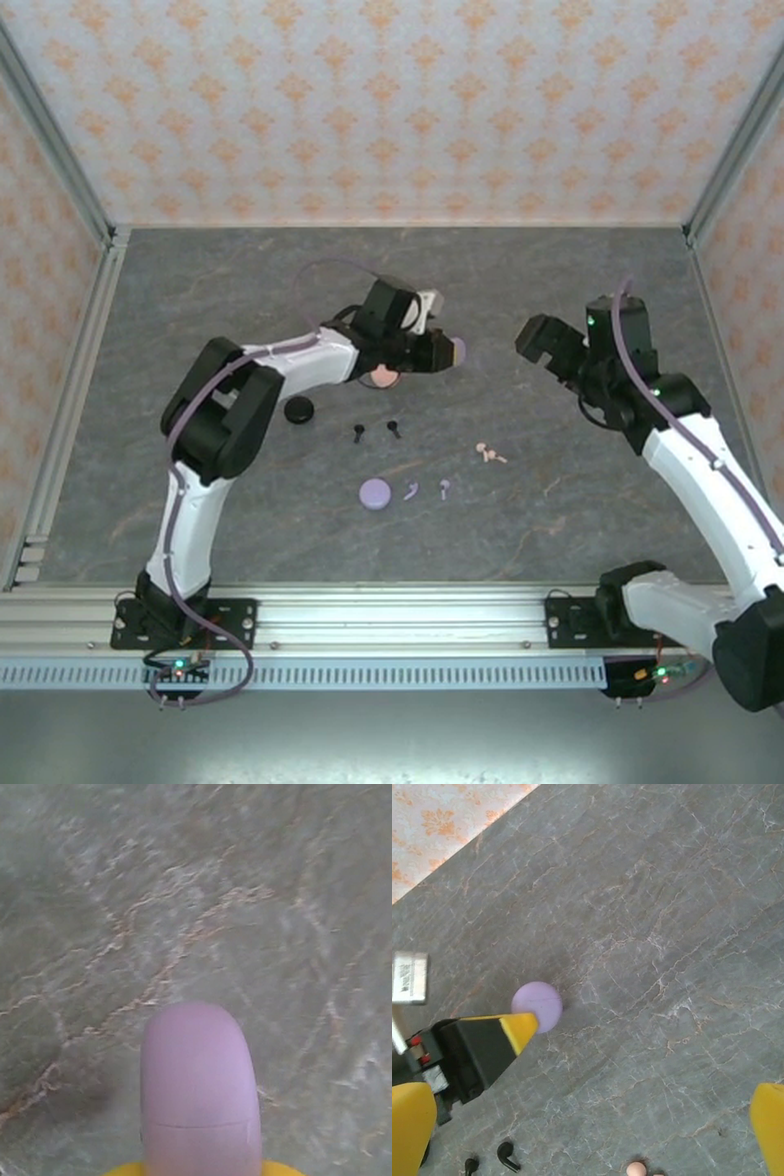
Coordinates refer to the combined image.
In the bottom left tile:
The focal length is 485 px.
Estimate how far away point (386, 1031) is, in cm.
22.1
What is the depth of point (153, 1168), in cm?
7.7
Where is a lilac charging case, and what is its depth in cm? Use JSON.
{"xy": [200, 1114], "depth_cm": 7.5}
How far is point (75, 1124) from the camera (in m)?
0.128
